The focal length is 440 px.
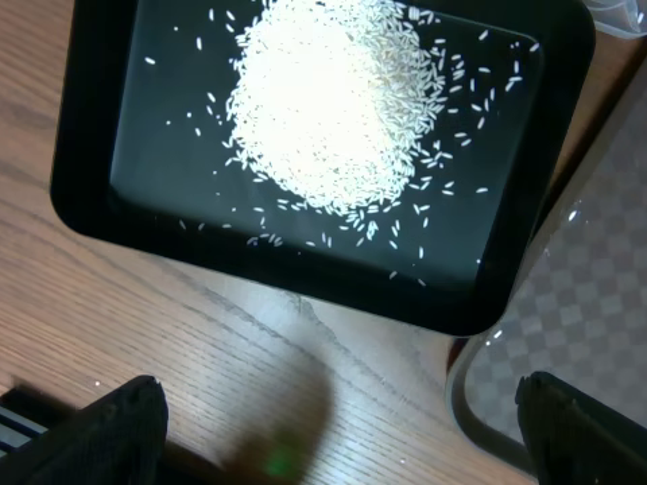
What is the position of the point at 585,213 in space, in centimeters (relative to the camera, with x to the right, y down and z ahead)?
(16.0, -1.8, 26.1)

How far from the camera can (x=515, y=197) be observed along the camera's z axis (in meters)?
0.255

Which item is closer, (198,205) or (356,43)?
(356,43)

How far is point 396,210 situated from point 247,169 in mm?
98

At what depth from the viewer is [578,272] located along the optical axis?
26.7 cm

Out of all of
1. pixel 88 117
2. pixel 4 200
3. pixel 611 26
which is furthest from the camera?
pixel 4 200

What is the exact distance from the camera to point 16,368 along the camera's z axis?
1.077ft

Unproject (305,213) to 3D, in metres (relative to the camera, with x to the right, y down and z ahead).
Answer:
(-0.011, -0.019, 0.281)

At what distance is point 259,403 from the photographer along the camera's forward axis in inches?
12.26

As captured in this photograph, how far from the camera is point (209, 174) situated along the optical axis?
0.932 ft

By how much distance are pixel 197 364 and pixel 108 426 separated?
0.807 ft

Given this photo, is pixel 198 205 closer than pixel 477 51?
No

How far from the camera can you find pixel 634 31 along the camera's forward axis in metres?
0.239

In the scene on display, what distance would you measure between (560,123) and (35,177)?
0.330 m

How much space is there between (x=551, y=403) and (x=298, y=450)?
26.8 centimetres

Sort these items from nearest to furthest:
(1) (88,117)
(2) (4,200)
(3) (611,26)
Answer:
(3) (611,26)
(1) (88,117)
(2) (4,200)

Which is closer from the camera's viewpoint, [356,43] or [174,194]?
[356,43]

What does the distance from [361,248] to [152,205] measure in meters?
0.141

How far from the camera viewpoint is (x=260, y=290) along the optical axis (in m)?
0.297

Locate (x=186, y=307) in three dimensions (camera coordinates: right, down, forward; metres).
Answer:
(-0.094, 0.045, 0.305)

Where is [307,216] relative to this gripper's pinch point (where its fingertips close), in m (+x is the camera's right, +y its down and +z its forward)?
(-0.012, -0.051, 0.186)

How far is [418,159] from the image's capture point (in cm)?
26.7

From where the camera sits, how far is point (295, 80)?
267 mm

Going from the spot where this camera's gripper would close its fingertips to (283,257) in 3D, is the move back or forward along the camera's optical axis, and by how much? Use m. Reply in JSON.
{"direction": "forward", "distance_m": 0.191}

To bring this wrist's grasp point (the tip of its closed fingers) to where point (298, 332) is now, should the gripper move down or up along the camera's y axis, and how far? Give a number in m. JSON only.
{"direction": "down", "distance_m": 0.027}

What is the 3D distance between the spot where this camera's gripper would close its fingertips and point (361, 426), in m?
0.232

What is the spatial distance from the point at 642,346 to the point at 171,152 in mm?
326
